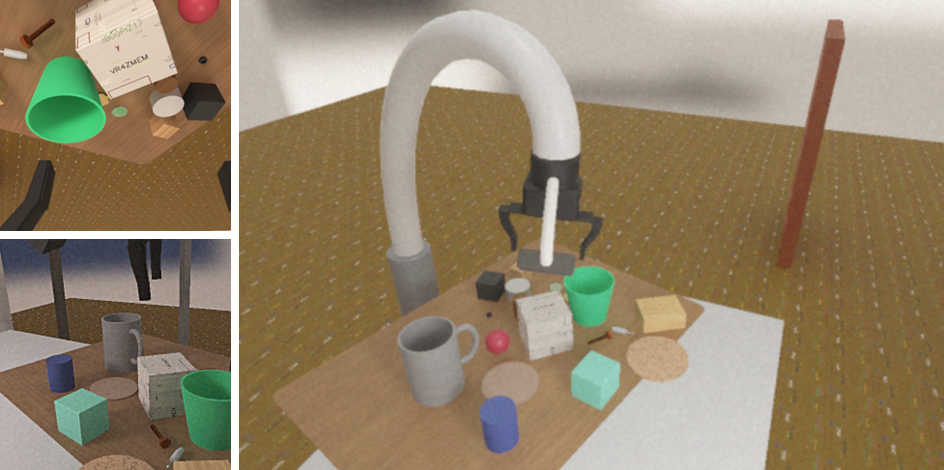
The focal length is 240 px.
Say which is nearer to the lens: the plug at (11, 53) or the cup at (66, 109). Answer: It's the plug.
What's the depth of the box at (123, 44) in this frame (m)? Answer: Looks like 0.202 meters.
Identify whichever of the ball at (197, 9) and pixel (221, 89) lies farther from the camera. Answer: The farther one is pixel (221, 89).
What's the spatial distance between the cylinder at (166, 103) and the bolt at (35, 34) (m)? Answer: Roughly 0.196 meters in a straight line.
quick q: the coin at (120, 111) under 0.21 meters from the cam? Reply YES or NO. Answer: NO
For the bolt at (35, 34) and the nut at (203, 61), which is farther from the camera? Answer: the nut
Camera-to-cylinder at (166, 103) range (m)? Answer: Roughly 0.346 meters.
